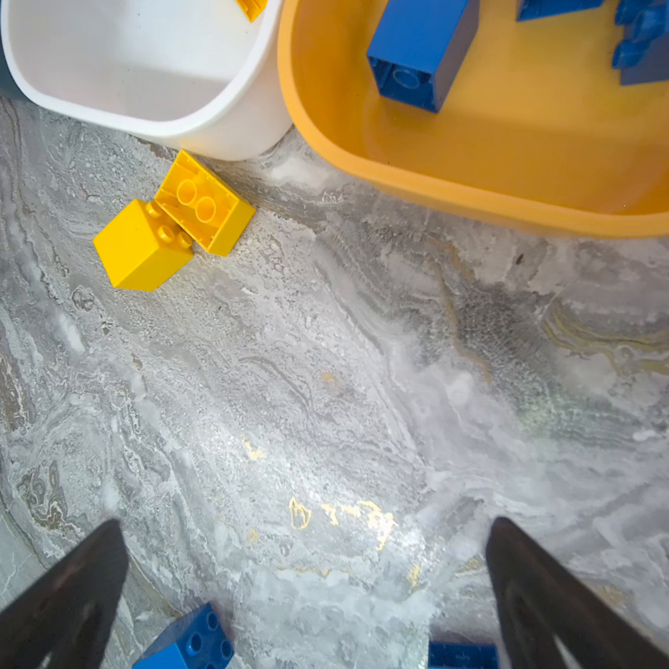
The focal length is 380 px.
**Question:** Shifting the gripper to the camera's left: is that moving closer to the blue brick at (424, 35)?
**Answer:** no

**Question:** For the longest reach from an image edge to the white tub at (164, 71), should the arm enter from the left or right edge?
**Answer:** right

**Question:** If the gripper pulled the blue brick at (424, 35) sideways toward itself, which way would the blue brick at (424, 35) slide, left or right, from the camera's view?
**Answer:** left

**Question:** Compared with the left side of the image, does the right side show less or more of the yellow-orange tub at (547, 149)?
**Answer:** more

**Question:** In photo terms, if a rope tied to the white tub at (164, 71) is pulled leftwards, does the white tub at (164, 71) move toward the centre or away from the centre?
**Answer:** away from the centre

